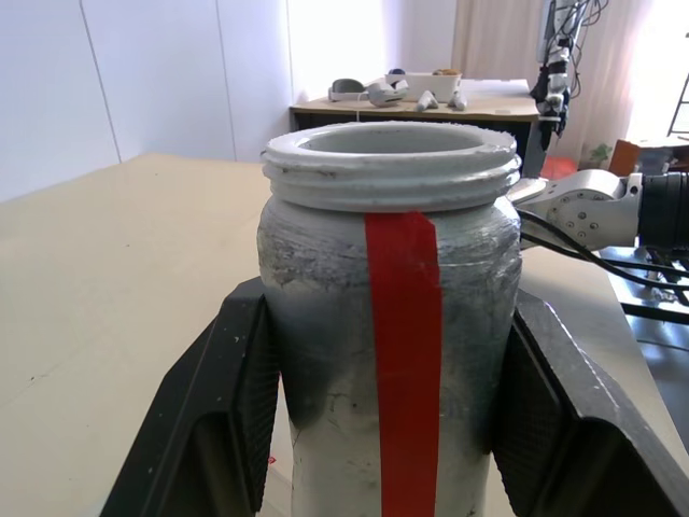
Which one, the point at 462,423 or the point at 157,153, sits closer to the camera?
the point at 462,423

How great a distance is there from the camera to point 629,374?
275mm

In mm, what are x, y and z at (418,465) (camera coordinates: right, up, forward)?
(12, -35, 71)

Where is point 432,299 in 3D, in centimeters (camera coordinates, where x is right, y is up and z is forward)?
(1.2, -0.6, 6.0)

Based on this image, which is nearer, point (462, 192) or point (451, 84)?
point (462, 192)

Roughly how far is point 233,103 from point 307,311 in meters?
1.008

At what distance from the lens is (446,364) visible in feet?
0.210

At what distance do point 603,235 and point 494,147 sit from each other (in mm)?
302

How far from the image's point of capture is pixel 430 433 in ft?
0.225

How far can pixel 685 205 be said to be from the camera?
291 mm

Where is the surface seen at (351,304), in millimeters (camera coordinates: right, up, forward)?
(1, -6, 62)

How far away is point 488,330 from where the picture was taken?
6.5 cm

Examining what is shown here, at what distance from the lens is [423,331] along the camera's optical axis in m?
0.062

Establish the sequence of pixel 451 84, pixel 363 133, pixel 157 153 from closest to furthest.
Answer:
pixel 363 133, pixel 157 153, pixel 451 84

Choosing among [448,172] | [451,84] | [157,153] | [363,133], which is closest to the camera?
[448,172]

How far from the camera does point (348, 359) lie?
2.56 inches

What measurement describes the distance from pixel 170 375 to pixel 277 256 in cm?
2.5

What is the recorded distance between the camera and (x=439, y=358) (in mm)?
63

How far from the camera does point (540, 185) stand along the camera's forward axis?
34.5 cm

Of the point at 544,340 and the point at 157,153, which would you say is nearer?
the point at 544,340

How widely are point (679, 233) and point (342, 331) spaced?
1.094 ft

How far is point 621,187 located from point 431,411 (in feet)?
1.077

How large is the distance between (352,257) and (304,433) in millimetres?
38
